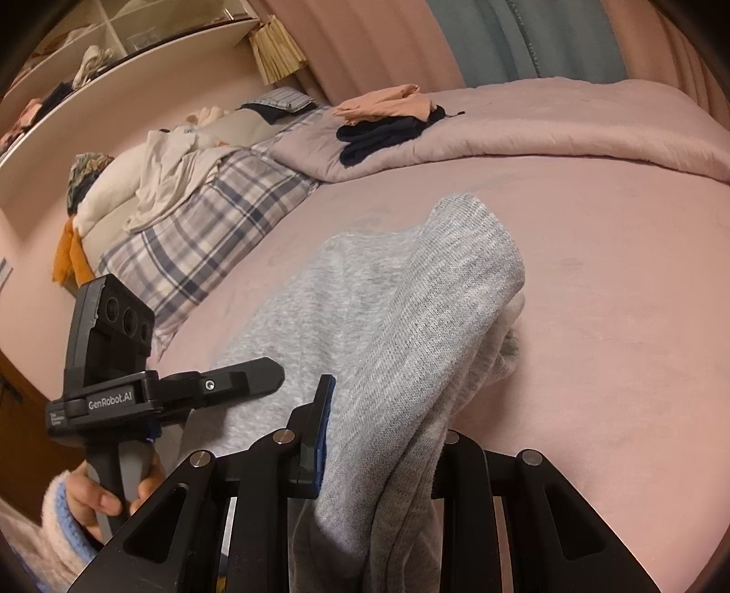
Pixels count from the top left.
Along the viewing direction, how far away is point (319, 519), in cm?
Maybe 7.4 centimeters.
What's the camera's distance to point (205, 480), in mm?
Point (205, 480) sits about 61 millimeters away.
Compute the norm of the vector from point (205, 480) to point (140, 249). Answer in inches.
About 32.4 inches, straight-line.
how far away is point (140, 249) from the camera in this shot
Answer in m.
0.607 meters from the camera.
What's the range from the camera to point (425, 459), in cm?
Approximately 7.4 centimeters.
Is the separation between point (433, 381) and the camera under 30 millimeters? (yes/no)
No
